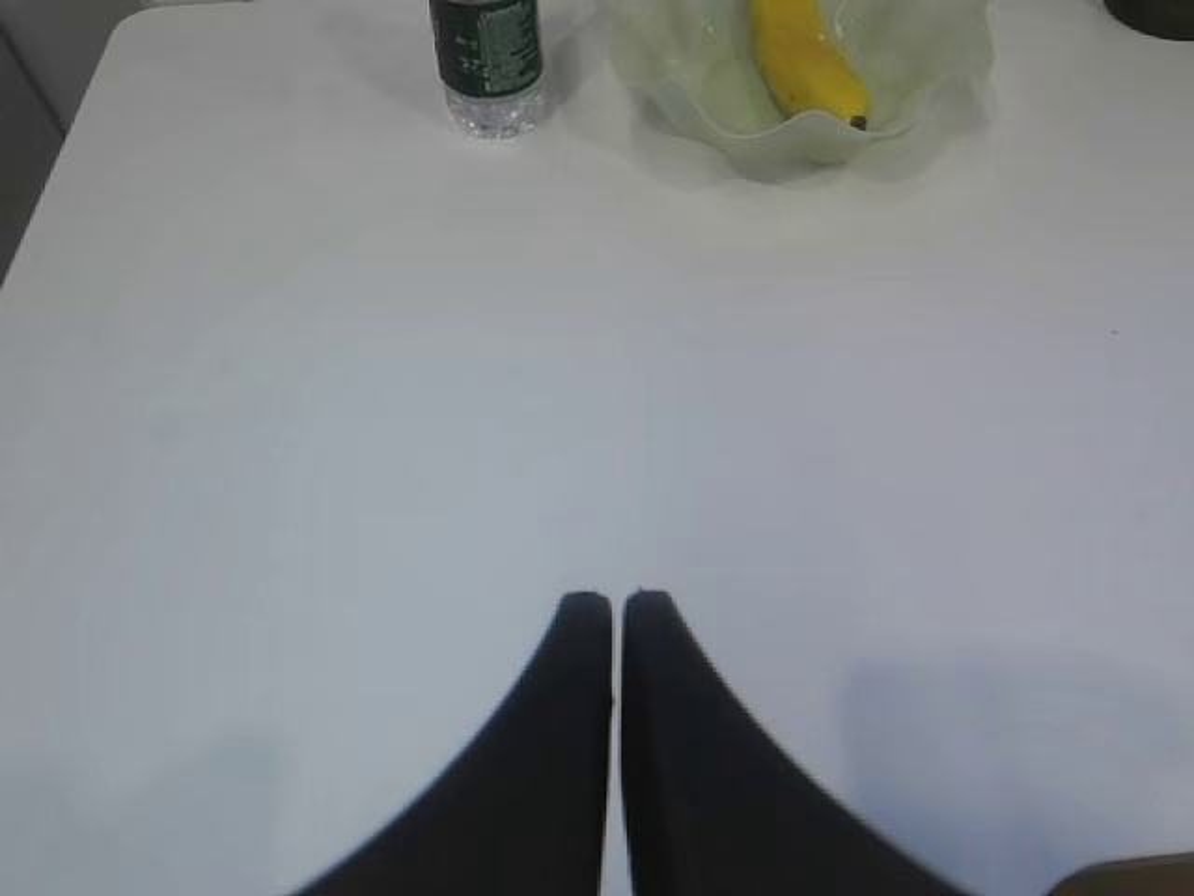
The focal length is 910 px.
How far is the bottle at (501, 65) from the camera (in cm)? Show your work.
True size ≈ 5.6 cm
Opposite edges: (440, 71), (542, 62)
Size in the image = √((542 - 440)² + (71 - 62)²) = 102 px
Distance = focal length × true size / size in the image = 910 × 5.6 / 102 = 50.0 cm
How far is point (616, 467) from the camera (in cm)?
39.1
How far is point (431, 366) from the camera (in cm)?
42.7
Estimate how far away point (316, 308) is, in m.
0.452
